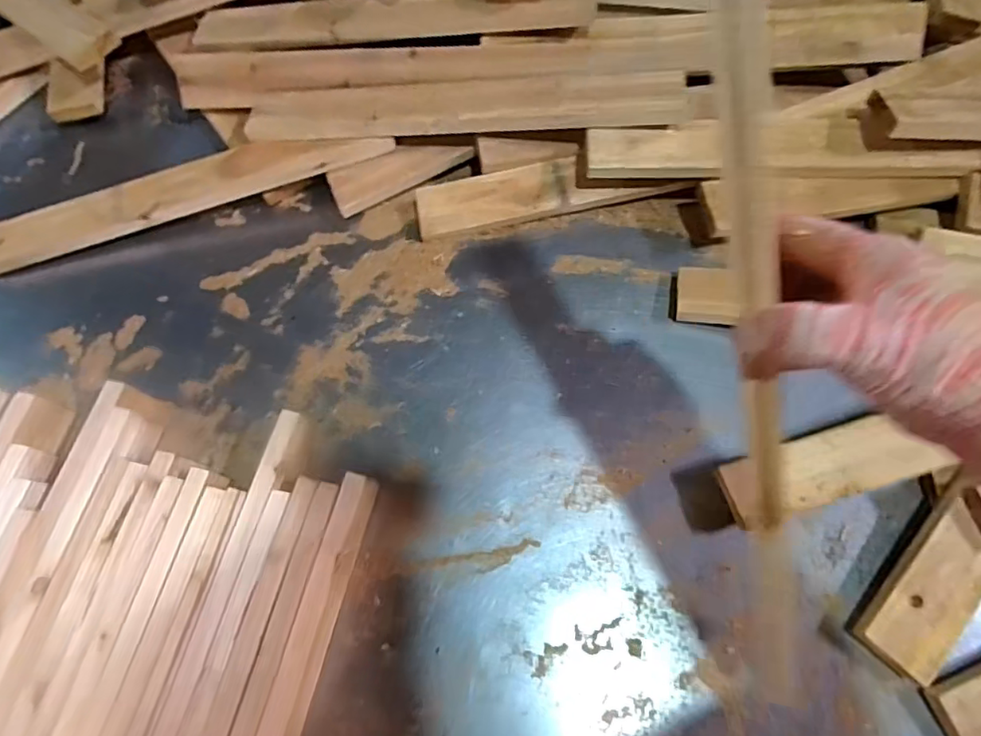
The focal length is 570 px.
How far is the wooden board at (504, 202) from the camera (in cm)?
64.8
